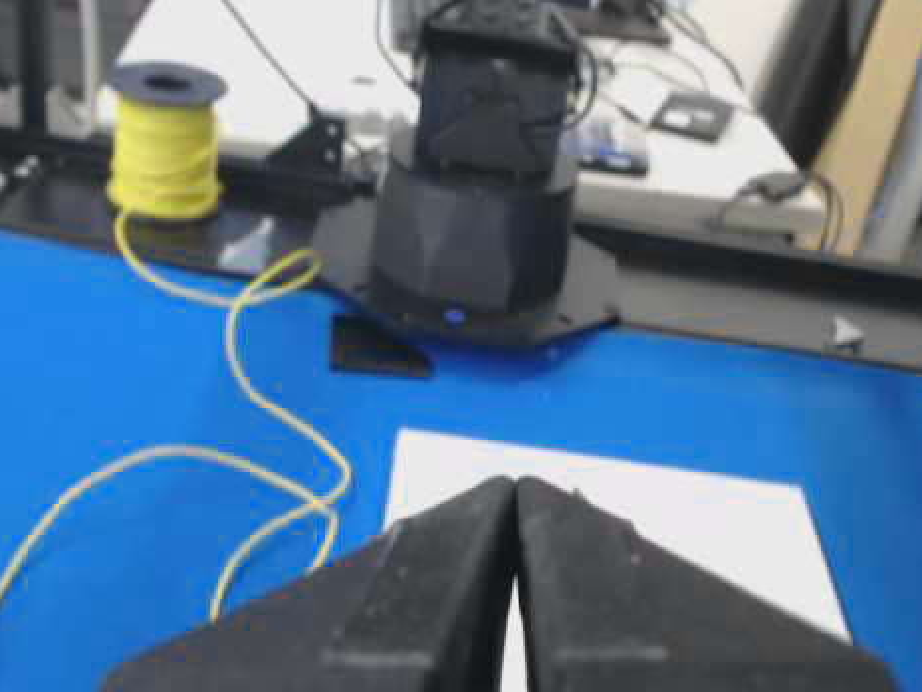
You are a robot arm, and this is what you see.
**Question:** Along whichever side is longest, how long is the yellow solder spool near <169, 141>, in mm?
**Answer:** Estimated 100 mm.

